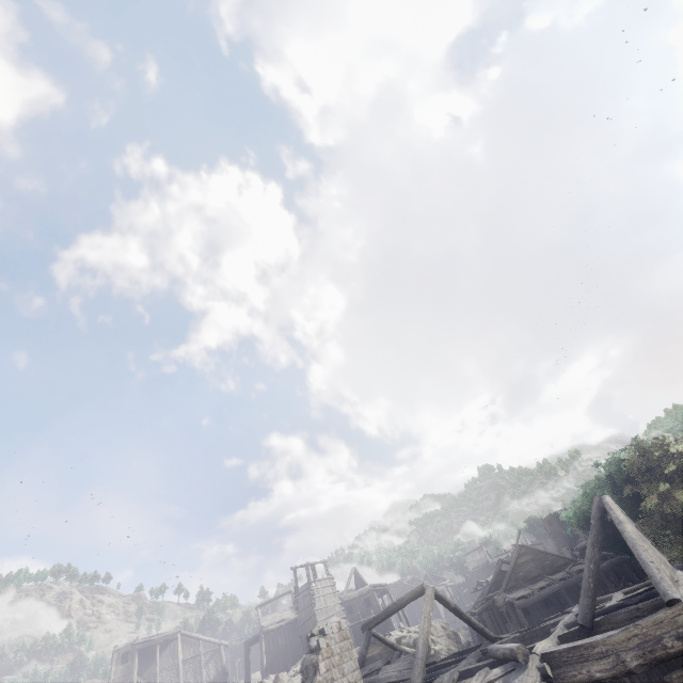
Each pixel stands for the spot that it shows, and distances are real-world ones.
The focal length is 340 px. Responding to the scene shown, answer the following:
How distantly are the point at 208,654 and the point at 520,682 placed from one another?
4975 centimetres

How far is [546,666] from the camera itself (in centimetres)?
1006

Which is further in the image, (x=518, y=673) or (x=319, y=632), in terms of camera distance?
(x=319, y=632)

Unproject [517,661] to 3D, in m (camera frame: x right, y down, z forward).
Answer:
(5.38, 9.79, 10.46)

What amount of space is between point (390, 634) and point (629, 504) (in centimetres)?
2554

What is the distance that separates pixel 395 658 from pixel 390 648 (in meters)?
4.74

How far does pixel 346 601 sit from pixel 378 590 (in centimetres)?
637

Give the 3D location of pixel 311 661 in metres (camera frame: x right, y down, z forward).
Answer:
(-1.01, 10.57, 11.29)

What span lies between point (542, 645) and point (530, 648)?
1724mm

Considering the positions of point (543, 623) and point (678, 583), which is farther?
point (543, 623)

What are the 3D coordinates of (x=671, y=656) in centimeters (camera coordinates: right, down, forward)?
(859, 820, 888)

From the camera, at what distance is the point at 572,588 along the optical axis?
108 feet

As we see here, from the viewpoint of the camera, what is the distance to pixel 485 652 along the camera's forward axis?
16516mm

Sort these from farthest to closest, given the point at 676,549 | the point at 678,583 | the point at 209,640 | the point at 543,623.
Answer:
the point at 209,640 > the point at 676,549 > the point at 543,623 > the point at 678,583

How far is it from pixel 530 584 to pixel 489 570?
157ft

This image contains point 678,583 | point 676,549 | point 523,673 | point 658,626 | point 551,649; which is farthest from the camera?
point 676,549

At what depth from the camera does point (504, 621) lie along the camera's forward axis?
115 feet

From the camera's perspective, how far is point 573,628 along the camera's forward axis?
40.6ft

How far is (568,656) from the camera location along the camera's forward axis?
10156 mm

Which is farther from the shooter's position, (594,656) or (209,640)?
(209,640)

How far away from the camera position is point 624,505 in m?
28.7

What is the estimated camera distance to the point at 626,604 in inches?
493

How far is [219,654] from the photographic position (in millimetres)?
43312
